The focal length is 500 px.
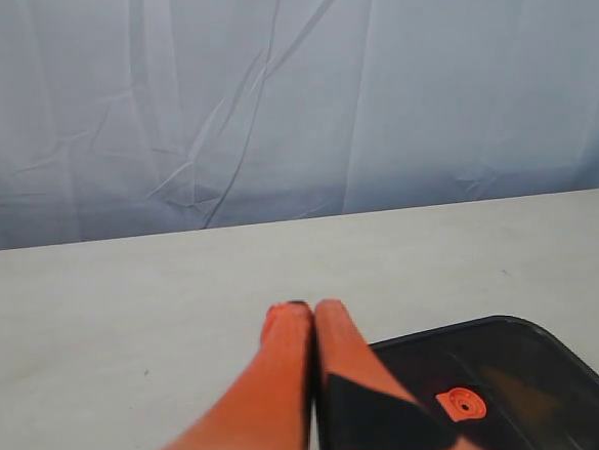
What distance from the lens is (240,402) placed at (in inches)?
3.02

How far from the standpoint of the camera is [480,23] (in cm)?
73.4

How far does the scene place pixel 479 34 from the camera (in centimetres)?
74.4

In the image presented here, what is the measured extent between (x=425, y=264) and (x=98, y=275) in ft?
1.332

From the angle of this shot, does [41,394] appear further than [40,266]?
No

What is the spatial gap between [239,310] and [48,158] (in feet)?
1.044

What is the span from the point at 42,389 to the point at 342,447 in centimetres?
45.7

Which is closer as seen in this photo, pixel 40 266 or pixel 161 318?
pixel 161 318

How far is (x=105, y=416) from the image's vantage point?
0.431 metres

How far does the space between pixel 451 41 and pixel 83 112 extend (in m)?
0.519

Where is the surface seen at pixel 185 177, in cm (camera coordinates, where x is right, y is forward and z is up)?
(-16.2, 72.0, 6.7)

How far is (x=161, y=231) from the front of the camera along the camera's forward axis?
75.4 centimetres

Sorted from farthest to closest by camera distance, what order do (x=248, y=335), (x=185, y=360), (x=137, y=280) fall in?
(x=137, y=280)
(x=248, y=335)
(x=185, y=360)

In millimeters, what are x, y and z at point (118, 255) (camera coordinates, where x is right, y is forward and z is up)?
(-219, 617, -37)

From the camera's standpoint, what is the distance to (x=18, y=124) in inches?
24.04

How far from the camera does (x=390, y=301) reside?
599 mm

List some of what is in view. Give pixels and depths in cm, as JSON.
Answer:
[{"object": "lid", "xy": [533, 394], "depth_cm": 42.5}]

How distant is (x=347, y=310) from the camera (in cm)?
57.7
